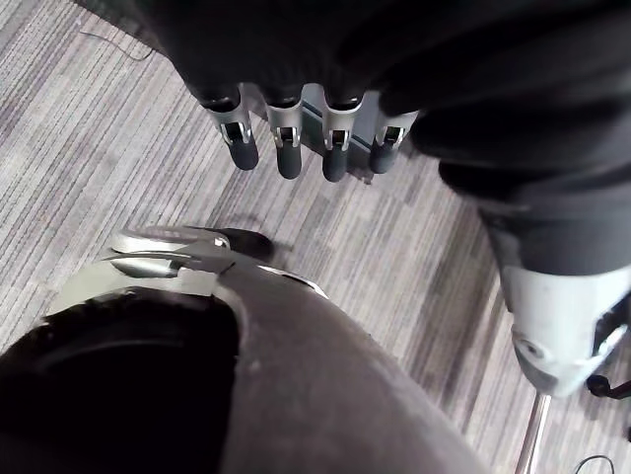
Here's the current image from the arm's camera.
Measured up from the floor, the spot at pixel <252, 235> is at 0.0 centimetres.
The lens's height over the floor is 62.1 centimetres.
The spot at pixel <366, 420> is 54.5 centimetres above the floor.
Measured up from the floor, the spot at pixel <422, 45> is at 57.4 centimetres.
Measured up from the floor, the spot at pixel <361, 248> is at 0.0 centimetres.
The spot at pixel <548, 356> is 54.3 centimetres above the floor.
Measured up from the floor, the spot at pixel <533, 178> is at 57.4 centimetres.
